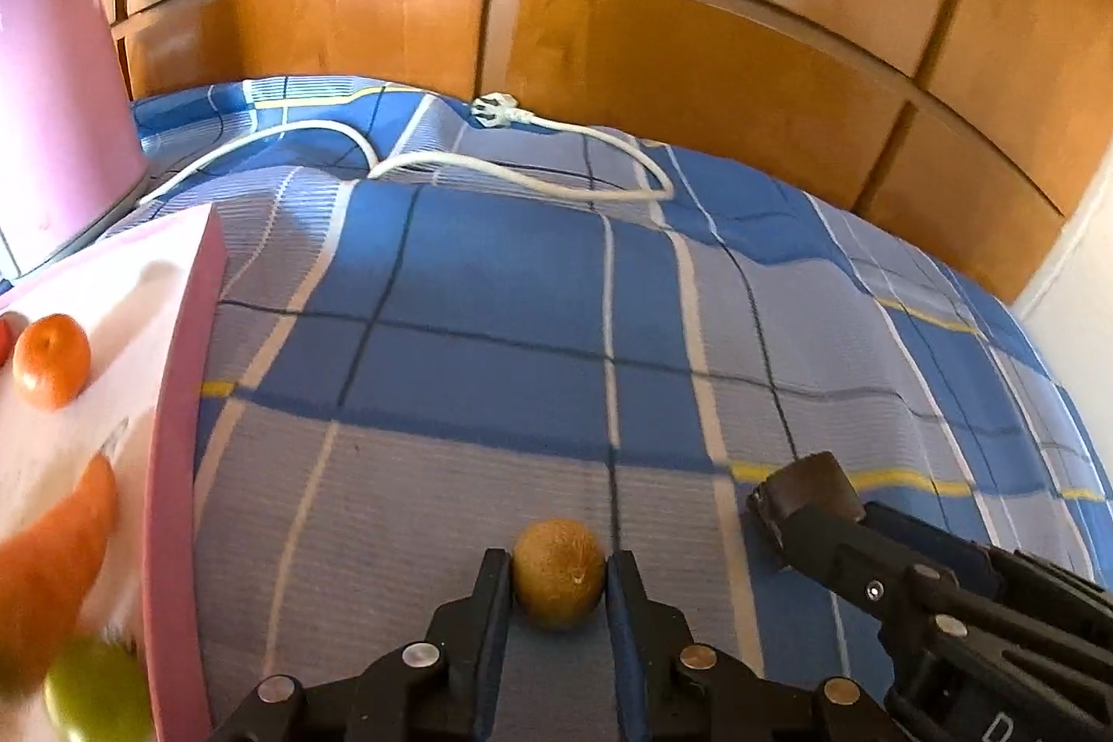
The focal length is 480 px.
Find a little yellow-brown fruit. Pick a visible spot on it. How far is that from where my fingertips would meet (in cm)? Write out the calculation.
Where the fingertips would meet: pixel (554, 562), depth ≈ 13.1 cm
Little yellow-brown fruit: pixel (558, 557), depth ≈ 11.2 cm
Forward = object depth − fingertip depth = 11.2 − 13.1 = -1.9 cm
Right of the fingertips ≈ 0.1 cm
Down from the fingertips ≈ -0.6 cm
Total distance = √(forward² + right² + down²) = √((-1.9)² + 0.1² + (-0.6)²) = 2.0 cm
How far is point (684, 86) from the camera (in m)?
0.309
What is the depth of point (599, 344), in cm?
19.1
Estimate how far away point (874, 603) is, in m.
0.085
